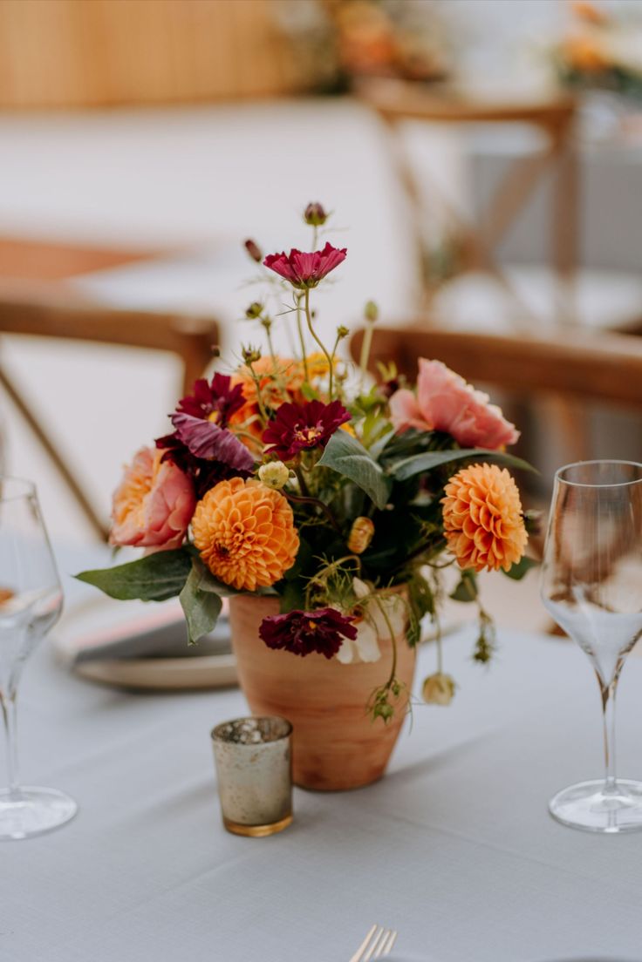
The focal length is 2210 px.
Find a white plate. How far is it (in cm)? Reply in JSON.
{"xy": [164, 672], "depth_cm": 150.6}
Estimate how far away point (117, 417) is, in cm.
452.2
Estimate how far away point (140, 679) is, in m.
1.51
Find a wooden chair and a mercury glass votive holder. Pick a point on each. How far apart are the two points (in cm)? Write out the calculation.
Wooden chair: at (510, 186), depth: about 364.5 cm
Mercury glass votive holder: at (254, 775), depth: about 129.0 cm
Gap across the image: about 74.7 cm
Depth gap = 364.5 - 129.0 = 235.5 cm
Total distance = sqrt(gap across the image^2 + depth gap^2) = sqrt(74.7^2 + 235.5^2) = 247.1 cm
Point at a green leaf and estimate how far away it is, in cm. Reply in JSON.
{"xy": [450, 457], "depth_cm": 129.8}
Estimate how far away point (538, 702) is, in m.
1.46
